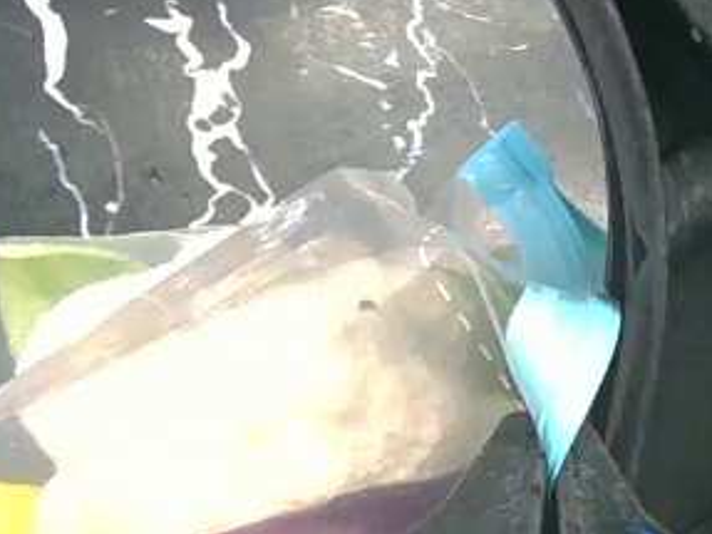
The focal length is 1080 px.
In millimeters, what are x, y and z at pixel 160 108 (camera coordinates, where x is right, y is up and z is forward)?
(-60, 50, 359)

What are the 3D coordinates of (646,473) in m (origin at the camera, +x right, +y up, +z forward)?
(0.041, -0.029, 0.147)

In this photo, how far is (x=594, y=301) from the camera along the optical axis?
14.2cm

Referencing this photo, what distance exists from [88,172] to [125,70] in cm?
3.6

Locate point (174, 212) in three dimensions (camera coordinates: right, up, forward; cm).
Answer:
(-5.4, 1.7, 35.1)

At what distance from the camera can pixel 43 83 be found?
1.180ft

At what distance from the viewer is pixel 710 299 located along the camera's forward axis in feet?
0.449

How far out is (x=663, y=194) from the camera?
13.0cm

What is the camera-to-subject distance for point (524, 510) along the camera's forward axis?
104 mm

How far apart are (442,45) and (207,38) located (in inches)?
3.03

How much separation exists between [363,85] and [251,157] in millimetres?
44

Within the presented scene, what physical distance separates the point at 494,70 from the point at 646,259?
24.7 cm

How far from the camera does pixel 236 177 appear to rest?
0.355 meters

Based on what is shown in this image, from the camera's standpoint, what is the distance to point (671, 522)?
0.149 metres

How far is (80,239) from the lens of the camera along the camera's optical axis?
1.137 feet

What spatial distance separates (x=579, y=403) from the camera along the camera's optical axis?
13.1cm
